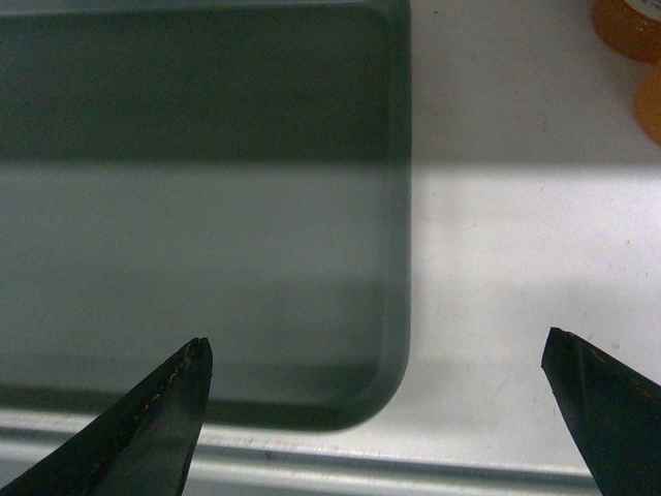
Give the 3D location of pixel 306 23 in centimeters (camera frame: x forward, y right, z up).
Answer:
(24.1, -2.0, 13.4)

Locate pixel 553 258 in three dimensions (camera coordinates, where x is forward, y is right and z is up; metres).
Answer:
(0.178, 0.091, -0.002)

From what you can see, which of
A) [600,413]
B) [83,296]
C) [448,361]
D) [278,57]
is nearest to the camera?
[600,413]

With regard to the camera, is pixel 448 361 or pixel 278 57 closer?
pixel 448 361

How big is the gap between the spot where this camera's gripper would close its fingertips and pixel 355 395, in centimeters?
6.6

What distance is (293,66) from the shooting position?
0.230 meters

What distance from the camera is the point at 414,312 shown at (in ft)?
0.554

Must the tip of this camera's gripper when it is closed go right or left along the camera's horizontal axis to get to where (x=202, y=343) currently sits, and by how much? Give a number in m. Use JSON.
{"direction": "left", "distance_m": 0.041}

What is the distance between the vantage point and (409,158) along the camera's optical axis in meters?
0.197

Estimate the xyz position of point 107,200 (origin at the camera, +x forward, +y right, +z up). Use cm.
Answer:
(20.7, -11.6, 2.7)

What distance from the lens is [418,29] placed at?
0.744ft

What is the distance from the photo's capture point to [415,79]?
21.5cm

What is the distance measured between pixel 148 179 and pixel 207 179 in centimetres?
3.1

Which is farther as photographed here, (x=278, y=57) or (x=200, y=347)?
(x=278, y=57)

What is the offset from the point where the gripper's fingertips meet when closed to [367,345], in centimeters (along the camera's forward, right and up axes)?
(6.5, 0.2, -1.4)

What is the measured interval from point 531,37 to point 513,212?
0.104 metres

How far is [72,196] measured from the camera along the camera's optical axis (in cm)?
21.1

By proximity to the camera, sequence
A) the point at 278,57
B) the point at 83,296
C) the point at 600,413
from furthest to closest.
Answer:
1. the point at 278,57
2. the point at 83,296
3. the point at 600,413

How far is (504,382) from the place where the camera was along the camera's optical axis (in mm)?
158

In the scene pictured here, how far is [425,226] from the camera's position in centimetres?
18.3

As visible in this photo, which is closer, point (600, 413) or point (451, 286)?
point (600, 413)

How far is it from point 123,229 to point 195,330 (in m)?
0.066

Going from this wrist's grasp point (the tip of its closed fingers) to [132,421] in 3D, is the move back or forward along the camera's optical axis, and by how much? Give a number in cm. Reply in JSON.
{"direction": "back", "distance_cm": 3.1}

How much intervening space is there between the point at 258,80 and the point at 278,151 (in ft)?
0.168

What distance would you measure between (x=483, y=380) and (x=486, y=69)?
15.5 cm

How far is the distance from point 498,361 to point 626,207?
0.092 m

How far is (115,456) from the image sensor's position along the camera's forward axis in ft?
0.210
